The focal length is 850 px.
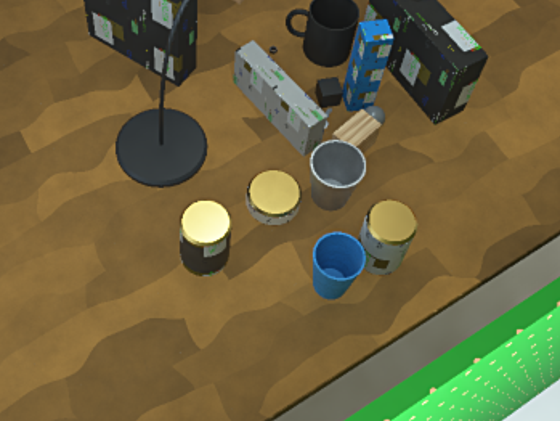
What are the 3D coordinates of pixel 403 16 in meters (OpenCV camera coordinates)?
(0.201, -0.315, 1.382)

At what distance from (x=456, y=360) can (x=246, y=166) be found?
28.04 inches

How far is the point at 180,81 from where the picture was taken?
1.44 metres

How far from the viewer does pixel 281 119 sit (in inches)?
54.62

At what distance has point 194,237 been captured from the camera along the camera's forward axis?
118.9 centimetres

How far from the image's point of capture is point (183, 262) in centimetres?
127.2

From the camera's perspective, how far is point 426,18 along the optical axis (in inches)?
53.85

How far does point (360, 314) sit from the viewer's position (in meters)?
1.28

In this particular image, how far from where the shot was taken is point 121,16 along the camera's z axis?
54.15 inches

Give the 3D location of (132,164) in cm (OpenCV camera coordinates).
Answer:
(-23.3, -7.3, 134.2)

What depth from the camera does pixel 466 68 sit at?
4.364 feet

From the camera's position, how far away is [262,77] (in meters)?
1.36

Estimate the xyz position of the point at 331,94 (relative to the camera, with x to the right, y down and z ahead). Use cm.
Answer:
(8.6, -19.5, 142.1)
